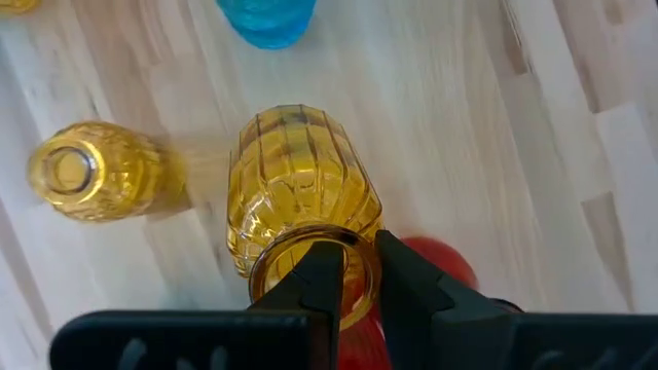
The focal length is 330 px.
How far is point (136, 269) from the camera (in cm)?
26.4
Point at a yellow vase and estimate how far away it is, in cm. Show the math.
Pixel: (302, 196)
Edge pixels: (227, 213), (380, 219)
Apparent span = √((380 − 227)² + (219 − 213)²) = 153 px
Physical span ≈ 5.2 cm
Depth = focal length × physical span ÷ apparent span = 330 × 5.2 ÷ 153 = 11.2 cm
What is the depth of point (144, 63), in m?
0.266
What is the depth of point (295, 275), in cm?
7.3
